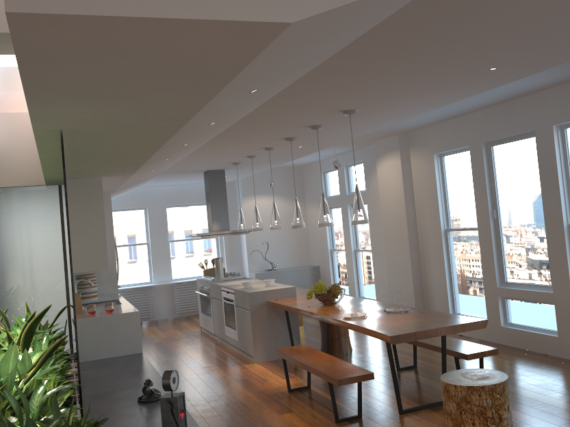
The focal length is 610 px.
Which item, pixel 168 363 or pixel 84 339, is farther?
pixel 168 363

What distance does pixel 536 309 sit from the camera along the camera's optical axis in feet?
21.4

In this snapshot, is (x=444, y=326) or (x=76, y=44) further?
(x=444, y=326)

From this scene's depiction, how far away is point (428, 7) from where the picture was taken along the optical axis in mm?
2738

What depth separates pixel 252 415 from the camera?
520 cm

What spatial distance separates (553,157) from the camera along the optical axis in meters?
6.01

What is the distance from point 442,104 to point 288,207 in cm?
689

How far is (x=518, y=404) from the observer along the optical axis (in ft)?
15.9

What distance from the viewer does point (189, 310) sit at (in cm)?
1169

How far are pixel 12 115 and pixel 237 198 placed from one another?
5.78 meters

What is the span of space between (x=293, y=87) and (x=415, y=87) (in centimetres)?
99

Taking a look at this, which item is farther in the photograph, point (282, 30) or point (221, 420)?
point (221, 420)

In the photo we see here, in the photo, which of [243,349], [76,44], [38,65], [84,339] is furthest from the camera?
[243,349]

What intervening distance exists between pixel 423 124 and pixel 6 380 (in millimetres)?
5671

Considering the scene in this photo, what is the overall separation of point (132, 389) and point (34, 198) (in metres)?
2.91

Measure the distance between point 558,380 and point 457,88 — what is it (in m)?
2.77

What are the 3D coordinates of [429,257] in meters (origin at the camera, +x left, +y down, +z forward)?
(-1.95, 0.60, 8.22)

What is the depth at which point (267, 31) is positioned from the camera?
209 centimetres

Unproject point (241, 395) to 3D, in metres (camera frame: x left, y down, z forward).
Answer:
(0.41, 1.74, 5.84)

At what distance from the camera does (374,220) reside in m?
9.56

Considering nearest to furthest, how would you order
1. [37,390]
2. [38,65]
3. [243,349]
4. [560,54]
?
[38,65] < [37,390] < [560,54] < [243,349]

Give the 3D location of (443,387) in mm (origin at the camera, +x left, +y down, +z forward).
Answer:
(-1111, 1215, 4276)

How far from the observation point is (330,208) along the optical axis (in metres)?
11.3
